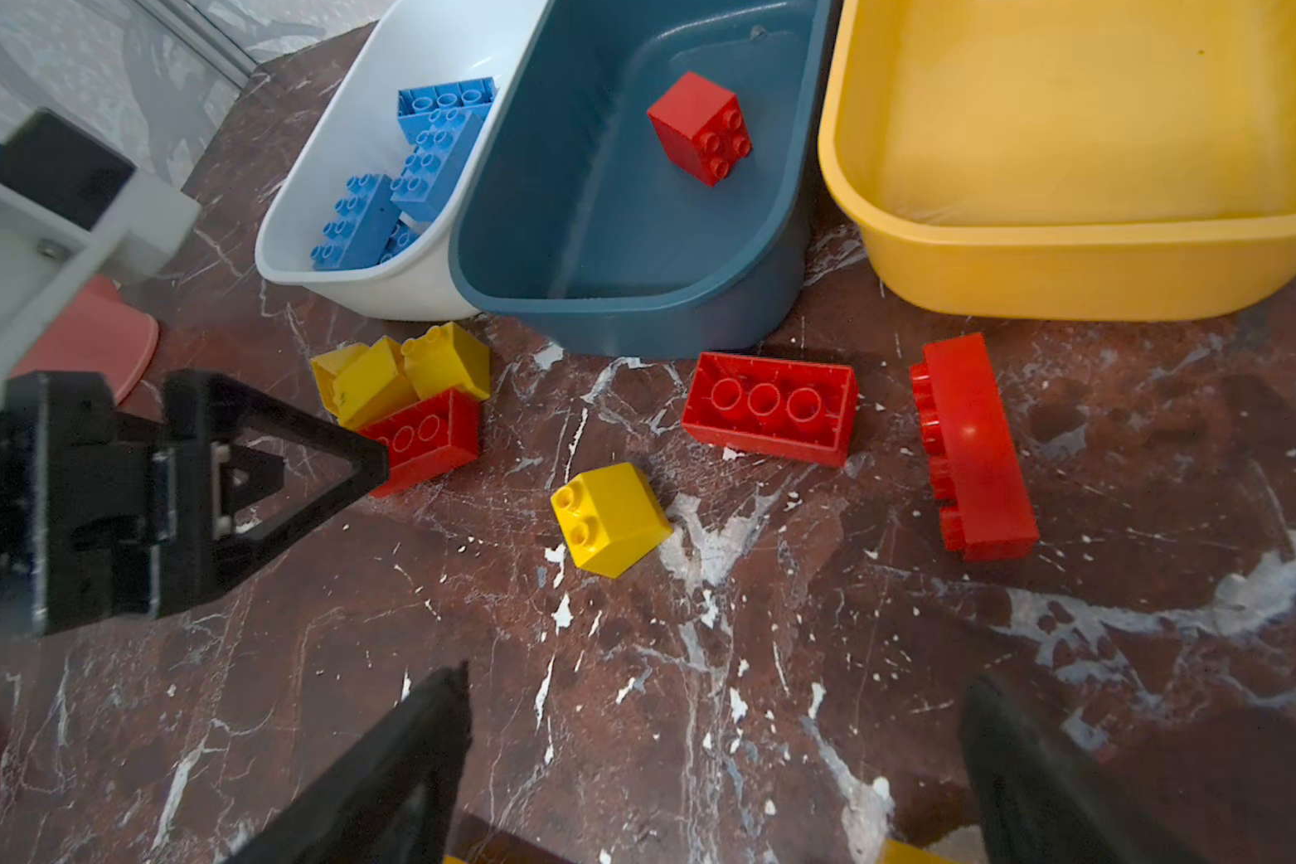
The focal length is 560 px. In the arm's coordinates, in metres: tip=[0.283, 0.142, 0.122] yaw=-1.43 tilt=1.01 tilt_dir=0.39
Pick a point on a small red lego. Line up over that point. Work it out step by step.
Small red lego: pixel (696, 118)
Where the gripper would land: (835, 701)
Gap right in the image ≈ -0.036 m
Gap up in the image ≈ 0.235 m
Image right, in the arm's axes = (cos(yaw), sin(yaw)) = (cos(-1.43), sin(-1.43)) = (0.140, -0.990)
Image up, in the arm's axes = (-sin(yaw), cos(yaw)) = (0.990, 0.140)
Move = gap right × image right + gap up × image up = -0.036 × (0.140, -0.990) + 0.235 × (0.990, 0.140) = (0.228, 0.069) m
Goal = tip + move = (0.283, 0.142) + (0.228, 0.069) = (0.511, 0.211) m
Length of the move = √(0.228² + 0.069²) = 0.238 m
Lined up before moving (within 0.02 m)? 0.238 ≥ 0.02, so no
